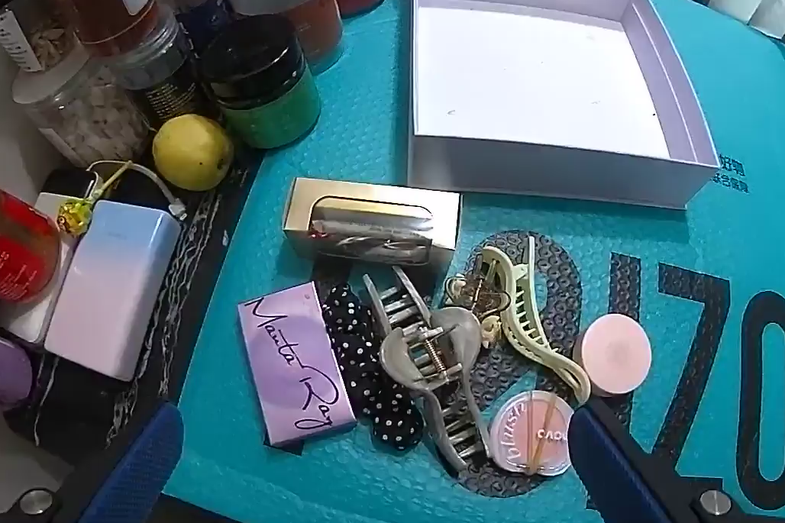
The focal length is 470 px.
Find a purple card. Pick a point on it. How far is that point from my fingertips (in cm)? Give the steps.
Where the fingertips would meet: pixel (368, 388), depth ≈ 13.1 cm
Purple card: pixel (297, 369), depth ≈ 27.0 cm
Forward = object depth − fingertip depth = 27.0 − 13.1 = 13.9 cm
Right of the fingertips ≈ -4.2 cm
Down from the fingertips ≈ 2.6 cm
Straight-line distance = √(forward² + right² + down²) = √(13.9² + (-4.2)² + 2.6²) = 14.8 cm
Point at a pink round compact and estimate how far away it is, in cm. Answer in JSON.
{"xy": [615, 355], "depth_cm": 25.6}
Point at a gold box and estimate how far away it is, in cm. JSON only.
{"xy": [373, 224], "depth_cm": 27.4}
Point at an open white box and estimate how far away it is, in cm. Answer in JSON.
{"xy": [534, 79], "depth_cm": 35.8}
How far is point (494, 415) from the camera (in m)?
0.264
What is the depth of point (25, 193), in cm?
31.1
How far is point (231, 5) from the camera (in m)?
0.310
